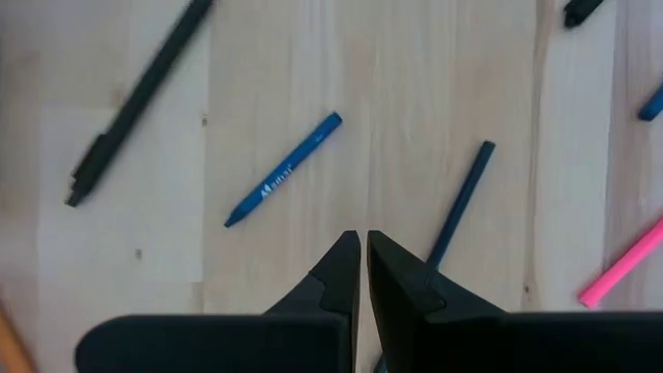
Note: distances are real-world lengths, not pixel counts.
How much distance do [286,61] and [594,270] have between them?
21.3 cm

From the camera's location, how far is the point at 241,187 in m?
0.19

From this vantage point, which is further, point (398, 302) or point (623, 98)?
point (623, 98)

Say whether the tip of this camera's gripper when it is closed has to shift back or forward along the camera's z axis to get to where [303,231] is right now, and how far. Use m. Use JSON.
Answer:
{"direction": "forward", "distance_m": 0.078}

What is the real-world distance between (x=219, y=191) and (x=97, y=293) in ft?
0.29

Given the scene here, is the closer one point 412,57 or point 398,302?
point 398,302

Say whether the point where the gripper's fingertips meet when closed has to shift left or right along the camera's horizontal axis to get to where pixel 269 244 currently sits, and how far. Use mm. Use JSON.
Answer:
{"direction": "left", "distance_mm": 46}

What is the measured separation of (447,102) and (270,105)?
0.323ft

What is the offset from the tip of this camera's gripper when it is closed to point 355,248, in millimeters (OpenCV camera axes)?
(-4, -3, -19)

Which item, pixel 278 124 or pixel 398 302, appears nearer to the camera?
pixel 398 302

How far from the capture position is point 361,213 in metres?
0.19

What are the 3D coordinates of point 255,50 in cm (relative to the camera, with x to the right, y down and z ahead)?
(-4.4, -7.7, 18.5)

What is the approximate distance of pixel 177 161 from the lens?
186 mm

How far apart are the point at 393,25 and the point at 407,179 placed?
0.284ft

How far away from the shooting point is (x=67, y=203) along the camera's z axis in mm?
180

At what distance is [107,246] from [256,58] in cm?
13.4

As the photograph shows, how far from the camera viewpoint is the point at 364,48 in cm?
18.6

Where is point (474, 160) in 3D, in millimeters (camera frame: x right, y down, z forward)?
(80, -17, 189)

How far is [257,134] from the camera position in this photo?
7.33 inches

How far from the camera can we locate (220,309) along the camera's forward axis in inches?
7.40

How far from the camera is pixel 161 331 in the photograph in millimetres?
36

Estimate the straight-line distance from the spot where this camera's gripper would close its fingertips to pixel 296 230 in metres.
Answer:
0.08

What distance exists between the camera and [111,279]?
0.19m

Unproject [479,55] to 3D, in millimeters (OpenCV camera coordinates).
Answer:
(82, -76, 188)

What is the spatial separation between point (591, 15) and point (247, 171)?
0.699 ft
